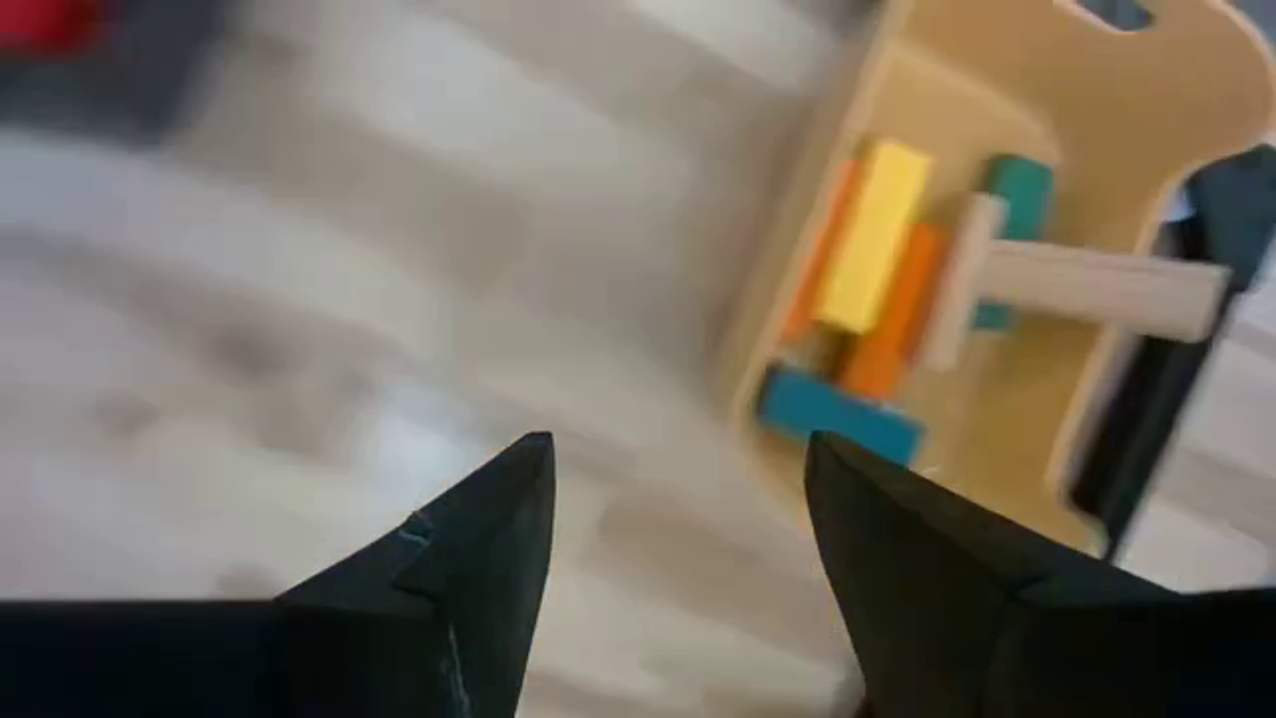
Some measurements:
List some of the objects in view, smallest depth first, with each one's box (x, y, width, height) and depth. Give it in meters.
black plastic part: [0, 0, 241, 146]; 0.213 m
wooden toy hammer: [919, 193, 311, 178]; 0.228 m
wooden box: [720, 0, 554, 550]; 0.232 m
yellow block: [817, 142, 114, 191]; 0.237 m
blue block: [760, 367, 163, 100]; 0.248 m
orange block: [839, 225, 106, 176]; 0.255 m
green block: [975, 156, 78, 175]; 0.263 m
black plastic part: [1071, 146, 205, 414]; 0.279 m

